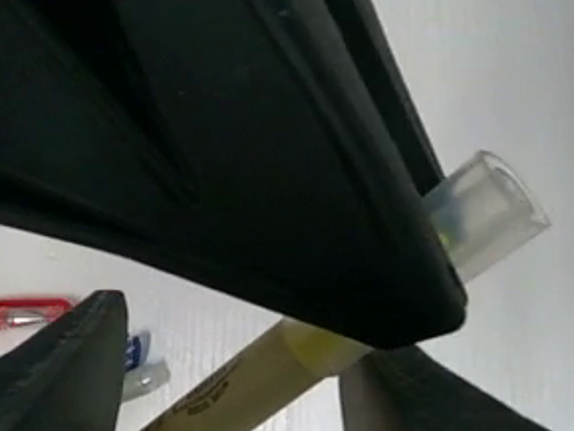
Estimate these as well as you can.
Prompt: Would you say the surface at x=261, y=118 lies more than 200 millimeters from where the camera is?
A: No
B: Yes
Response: A

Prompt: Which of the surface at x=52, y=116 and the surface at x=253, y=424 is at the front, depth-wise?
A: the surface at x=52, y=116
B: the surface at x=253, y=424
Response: A

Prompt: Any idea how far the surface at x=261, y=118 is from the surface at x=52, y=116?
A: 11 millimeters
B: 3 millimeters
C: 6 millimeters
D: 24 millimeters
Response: D

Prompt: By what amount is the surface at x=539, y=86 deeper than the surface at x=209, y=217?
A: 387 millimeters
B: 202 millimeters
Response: B

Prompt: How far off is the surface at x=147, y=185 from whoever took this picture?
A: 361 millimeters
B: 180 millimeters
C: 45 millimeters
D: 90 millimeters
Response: D

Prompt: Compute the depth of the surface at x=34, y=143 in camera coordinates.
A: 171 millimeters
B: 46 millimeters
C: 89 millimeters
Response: C

